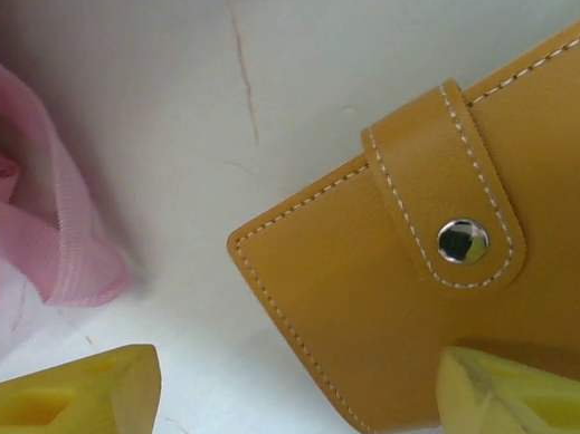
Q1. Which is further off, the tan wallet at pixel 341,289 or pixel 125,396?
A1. The tan wallet at pixel 341,289 is deeper.

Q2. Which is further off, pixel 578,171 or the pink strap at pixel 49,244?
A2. The pink strap at pixel 49,244 is deeper.

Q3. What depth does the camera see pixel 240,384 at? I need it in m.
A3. It's about 0.164 meters away.

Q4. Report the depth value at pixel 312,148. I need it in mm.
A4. It's roughly 116 millimeters from the lens.

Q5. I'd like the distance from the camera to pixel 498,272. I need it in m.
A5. I'd say 0.089 meters.

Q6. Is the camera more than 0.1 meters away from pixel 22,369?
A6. yes

